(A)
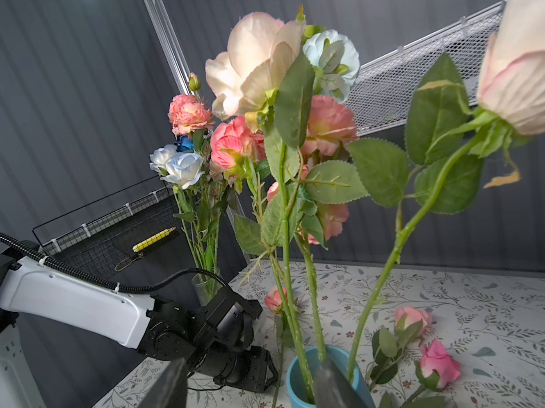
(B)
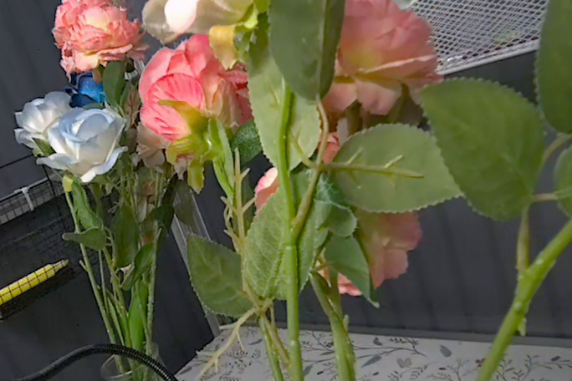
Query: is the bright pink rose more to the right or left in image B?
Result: left
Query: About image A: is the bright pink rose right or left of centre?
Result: left
